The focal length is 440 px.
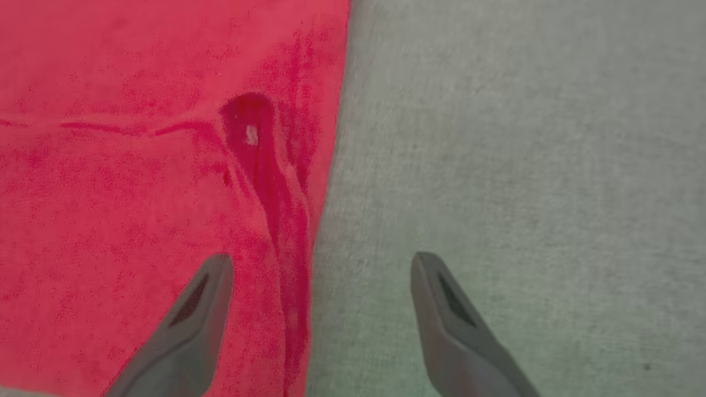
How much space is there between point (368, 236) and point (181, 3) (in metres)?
0.129

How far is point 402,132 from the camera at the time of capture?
0.170 metres

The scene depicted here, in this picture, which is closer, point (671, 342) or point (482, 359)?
point (482, 359)

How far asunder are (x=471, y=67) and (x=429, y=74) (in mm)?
17

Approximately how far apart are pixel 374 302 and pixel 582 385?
0.220 ft

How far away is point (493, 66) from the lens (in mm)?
179

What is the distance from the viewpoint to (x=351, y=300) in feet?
0.479

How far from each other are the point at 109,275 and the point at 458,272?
0.116 m

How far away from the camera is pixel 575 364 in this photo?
0.463 ft

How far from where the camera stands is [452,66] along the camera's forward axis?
17.9 centimetres

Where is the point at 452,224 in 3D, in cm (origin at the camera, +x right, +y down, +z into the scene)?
(3.4, 0.9, 15.6)

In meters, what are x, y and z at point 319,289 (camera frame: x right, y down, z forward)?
(-0.011, 0.030, 0.147)

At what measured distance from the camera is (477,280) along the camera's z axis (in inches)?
5.83

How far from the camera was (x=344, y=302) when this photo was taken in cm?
14.6

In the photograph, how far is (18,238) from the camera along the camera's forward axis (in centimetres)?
14.1

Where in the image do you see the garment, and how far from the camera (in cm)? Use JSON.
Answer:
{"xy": [11, 209], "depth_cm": 14.3}
